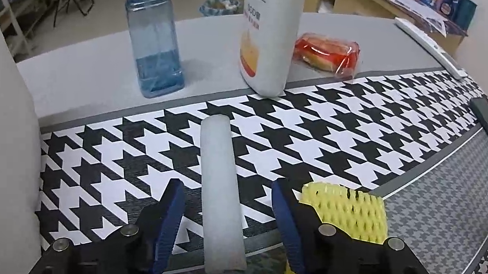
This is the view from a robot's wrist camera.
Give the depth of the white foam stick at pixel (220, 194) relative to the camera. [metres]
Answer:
I'd estimate 0.143 metres.
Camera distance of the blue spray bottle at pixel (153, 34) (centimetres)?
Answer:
About 16.8 centimetres.
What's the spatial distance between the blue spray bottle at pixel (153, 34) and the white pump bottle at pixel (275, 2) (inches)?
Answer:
They're about 3.6 inches apart.
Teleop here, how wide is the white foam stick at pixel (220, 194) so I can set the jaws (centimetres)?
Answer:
2.3 centimetres wide.
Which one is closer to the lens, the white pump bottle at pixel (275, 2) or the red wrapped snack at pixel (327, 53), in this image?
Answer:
It looks like the white pump bottle is nearer.
